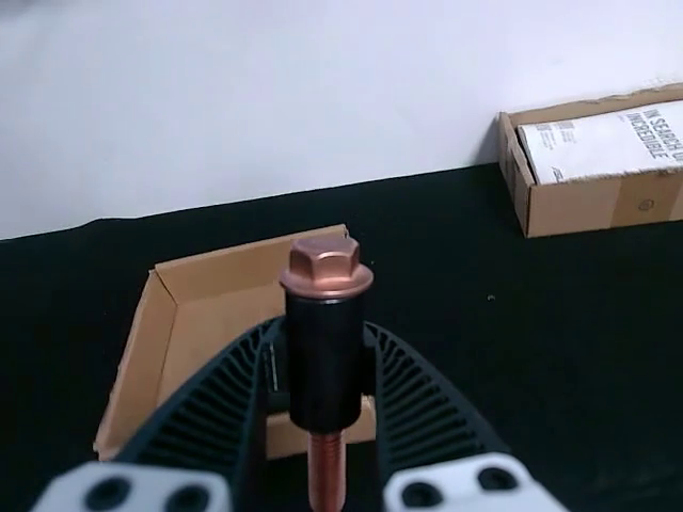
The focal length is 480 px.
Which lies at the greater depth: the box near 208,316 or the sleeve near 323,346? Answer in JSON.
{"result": "box"}

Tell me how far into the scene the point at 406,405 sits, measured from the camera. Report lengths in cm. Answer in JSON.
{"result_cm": 9.6}

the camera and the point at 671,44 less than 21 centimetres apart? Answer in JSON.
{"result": false}

